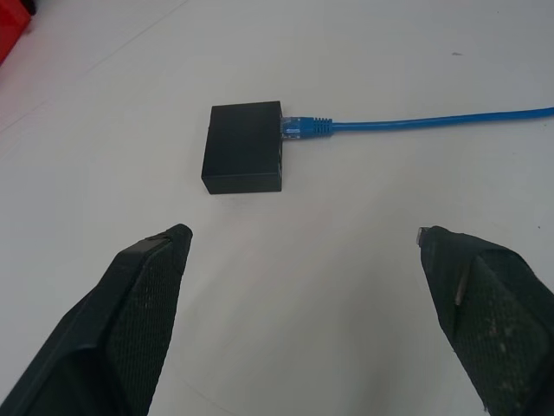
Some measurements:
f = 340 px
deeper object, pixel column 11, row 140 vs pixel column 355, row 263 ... Pixel column 11, row 140.
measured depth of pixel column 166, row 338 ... 81 millimetres.
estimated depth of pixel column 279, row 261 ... 175 millimetres.
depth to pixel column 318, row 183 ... 195 millimetres.
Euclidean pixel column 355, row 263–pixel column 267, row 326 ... 50 millimetres.
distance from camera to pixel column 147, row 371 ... 70 millimetres.
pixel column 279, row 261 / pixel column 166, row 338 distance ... 98 millimetres.
